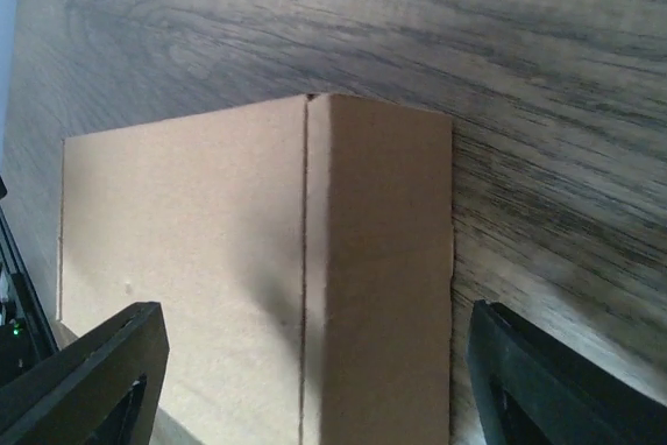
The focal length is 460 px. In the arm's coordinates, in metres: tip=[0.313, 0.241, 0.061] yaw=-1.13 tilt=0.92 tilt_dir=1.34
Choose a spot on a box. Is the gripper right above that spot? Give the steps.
Box: pixel (284, 224)
Going straight down, the gripper lands at: (317, 329)
Gap right in the image ≈ -0.006 m
Gap up in the image ≈ 0.022 m
Image right, in the arm's axes = (cos(yaw), sin(yaw)) = (cos(-1.13), sin(-1.13)) = (0.427, -0.904)
Image up, in the arm's axes = (-sin(yaw), cos(yaw)) = (0.904, 0.427)
Move = gap right × image right + gap up × image up = -0.006 × (0.427, -0.904) + 0.022 × (0.904, 0.427) = (0.017, 0.015) m
Target = tip + move = (0.313, 0.241) + (0.017, 0.015) = (0.330, 0.256) m
Distance to move = √(0.017² + 0.015²) = 0.023 m
Lined up (within 0.02 m)? 0.023 ≥ 0.02, so no
